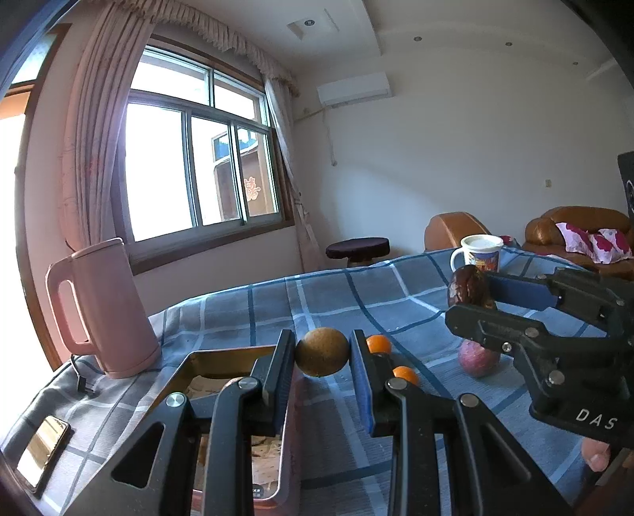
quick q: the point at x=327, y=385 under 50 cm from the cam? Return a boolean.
true
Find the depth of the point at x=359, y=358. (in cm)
around 9 cm
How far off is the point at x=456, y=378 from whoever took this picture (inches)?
around 9 in
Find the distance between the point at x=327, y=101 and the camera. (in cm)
around 218 cm
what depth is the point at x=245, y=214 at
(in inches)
around 76 in
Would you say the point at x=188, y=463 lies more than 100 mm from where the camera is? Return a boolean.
false
